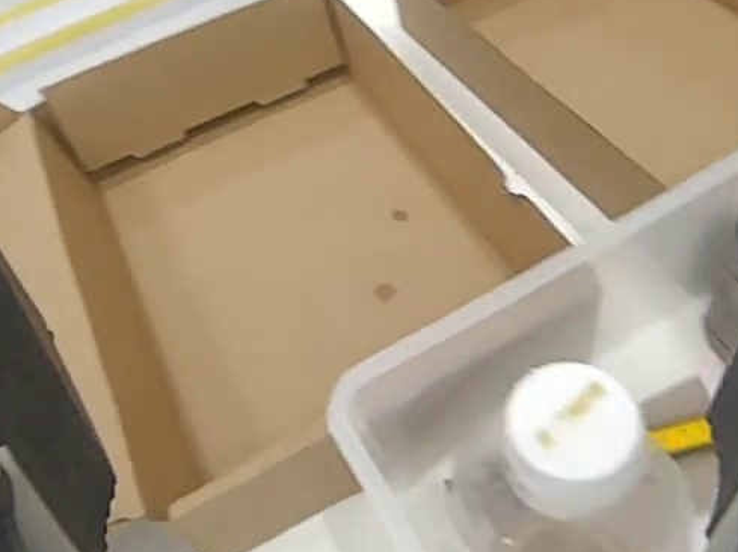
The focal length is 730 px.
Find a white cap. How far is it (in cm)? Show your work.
Location: (574, 433)
Endpoints: (574, 362), (574, 518)
Apparent size = 518 − 362 = 156 px
True size ≈ 3.4 cm
Distance = focal length × true size / apparent size = 730 × 3.4 / 156 = 15.9 cm
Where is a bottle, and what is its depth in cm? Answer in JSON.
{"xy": [574, 521], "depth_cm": 16.4}
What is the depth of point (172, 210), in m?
0.48
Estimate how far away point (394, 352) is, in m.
0.28
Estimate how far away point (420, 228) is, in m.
0.44
